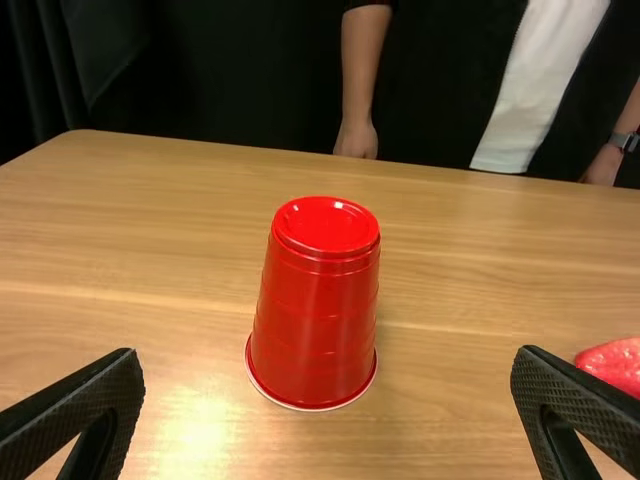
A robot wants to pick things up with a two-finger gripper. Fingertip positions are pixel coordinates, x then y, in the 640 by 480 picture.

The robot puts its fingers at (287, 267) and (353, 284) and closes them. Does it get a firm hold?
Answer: No

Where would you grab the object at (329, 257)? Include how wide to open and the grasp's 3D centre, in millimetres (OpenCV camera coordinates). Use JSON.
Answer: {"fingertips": [[246, 266], [395, 285]], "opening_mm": 88, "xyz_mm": [-2, 22, 232]}

